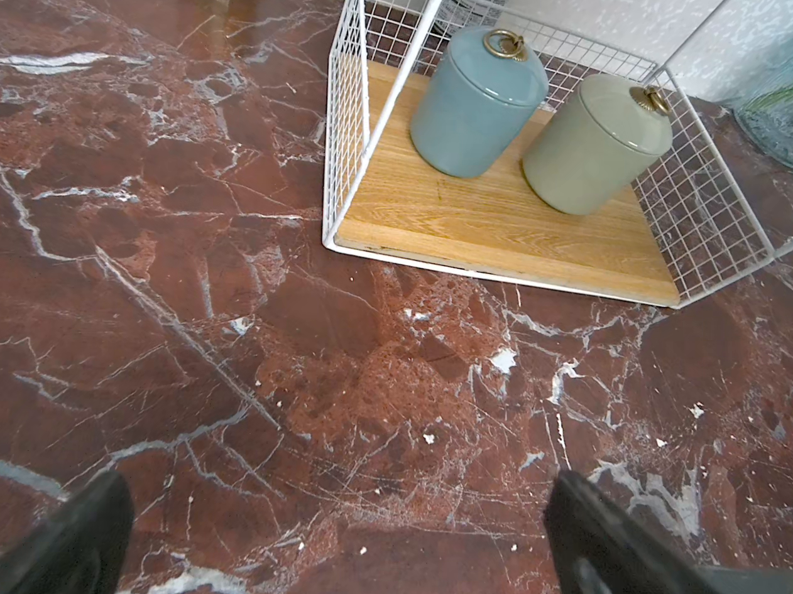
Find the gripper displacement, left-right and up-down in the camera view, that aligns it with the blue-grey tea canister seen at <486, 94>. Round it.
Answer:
right: 4 inches, up: 2 inches
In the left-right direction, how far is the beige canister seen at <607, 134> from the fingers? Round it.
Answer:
right: 7 inches
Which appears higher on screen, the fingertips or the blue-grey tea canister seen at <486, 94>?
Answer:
the blue-grey tea canister seen at <486, 94>
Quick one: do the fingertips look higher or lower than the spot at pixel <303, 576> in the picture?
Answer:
higher
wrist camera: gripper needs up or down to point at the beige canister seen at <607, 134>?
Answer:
up
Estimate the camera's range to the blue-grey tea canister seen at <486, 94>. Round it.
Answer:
11 inches
